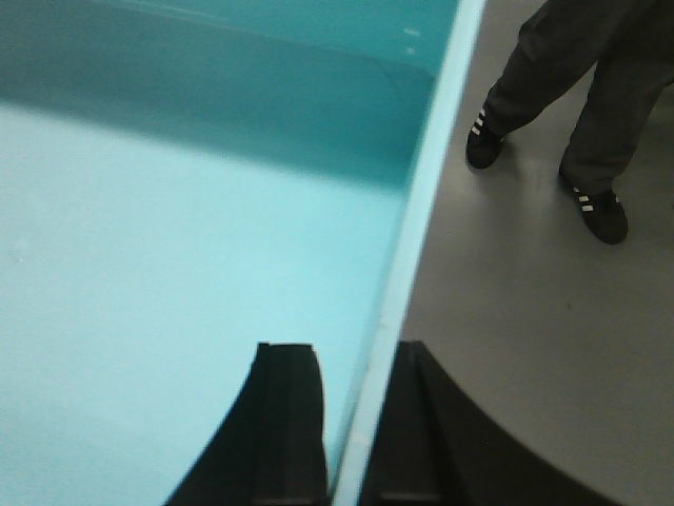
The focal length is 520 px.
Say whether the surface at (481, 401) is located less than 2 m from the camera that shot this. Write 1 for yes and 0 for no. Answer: 1
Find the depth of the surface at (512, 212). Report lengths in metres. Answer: Somewhere near 1.386 m.
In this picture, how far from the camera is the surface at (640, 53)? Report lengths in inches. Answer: 37.9 in or so.
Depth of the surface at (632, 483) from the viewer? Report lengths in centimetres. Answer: It's about 113.7 cm away.
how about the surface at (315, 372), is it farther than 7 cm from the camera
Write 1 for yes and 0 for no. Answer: 1
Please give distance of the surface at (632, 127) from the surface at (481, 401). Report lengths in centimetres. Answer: Around 68.3 cm.
